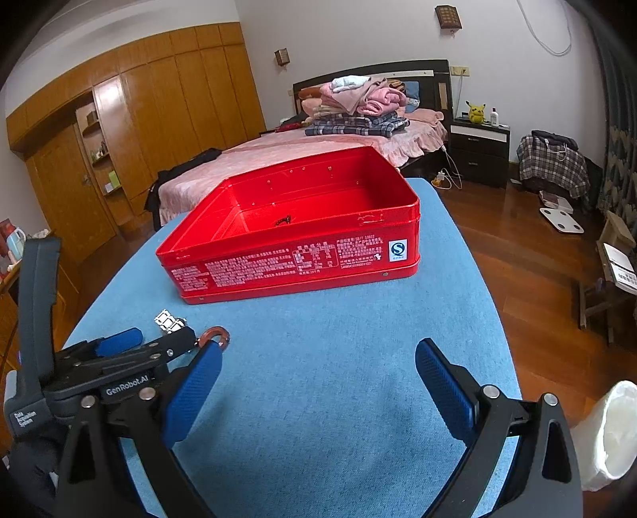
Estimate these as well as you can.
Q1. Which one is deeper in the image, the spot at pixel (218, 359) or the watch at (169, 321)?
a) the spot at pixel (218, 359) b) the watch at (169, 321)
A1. b

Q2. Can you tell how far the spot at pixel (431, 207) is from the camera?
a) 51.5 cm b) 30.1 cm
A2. b

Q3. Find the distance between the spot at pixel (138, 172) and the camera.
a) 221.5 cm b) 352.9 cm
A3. a

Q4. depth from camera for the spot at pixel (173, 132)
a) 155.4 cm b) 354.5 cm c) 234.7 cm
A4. c

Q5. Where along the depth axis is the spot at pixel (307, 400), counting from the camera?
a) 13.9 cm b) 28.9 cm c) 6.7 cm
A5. a

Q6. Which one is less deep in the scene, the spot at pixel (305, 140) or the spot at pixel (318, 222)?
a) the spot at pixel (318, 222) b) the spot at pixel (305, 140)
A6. a

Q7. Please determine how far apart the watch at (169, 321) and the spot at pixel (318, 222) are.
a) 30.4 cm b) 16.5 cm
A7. b

